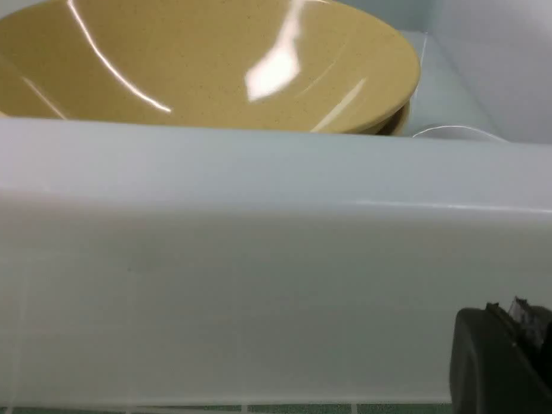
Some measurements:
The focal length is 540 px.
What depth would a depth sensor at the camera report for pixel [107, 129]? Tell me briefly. 13.2 centimetres.
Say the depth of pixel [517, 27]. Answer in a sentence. It's 42.3 centimetres away.
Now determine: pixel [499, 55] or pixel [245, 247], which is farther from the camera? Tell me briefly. Pixel [499, 55], I'd say.
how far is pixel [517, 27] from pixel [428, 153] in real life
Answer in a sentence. That's roughly 35.1 centimetres.
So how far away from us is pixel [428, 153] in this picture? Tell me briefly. Looks like 13.5 centimetres.
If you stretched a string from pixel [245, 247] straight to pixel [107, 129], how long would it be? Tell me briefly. Approximately 4.4 centimetres.
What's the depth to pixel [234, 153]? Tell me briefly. Roughly 12.9 centimetres from the viewpoint.
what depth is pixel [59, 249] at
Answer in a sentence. It's roughly 12.3 centimetres from the lens.
